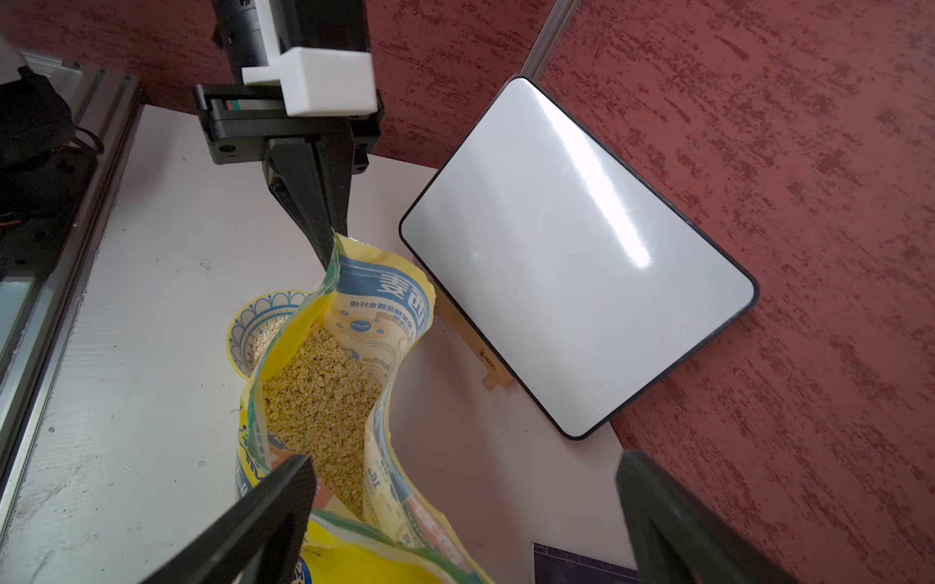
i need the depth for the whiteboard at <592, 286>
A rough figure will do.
About 45 cm.
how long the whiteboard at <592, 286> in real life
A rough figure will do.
Looks like 41 cm.
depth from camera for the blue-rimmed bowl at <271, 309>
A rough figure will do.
Roughly 40 cm.
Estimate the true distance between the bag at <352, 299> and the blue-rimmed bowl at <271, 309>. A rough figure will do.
I'd say 24 cm.
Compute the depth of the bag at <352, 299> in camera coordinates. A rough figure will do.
Estimated at 23 cm.
